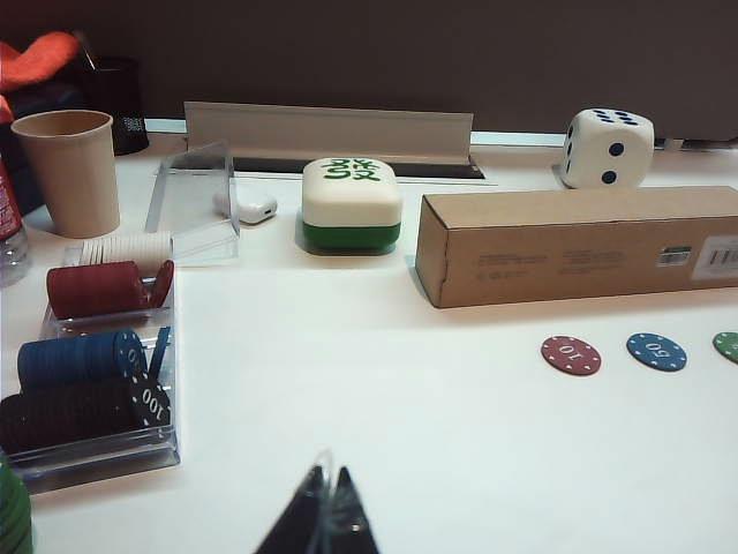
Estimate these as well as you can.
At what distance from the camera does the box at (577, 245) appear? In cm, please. 39.3
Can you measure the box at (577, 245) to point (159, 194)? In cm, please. 40.5
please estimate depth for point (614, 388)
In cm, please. 33.2
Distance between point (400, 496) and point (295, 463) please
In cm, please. 5.7
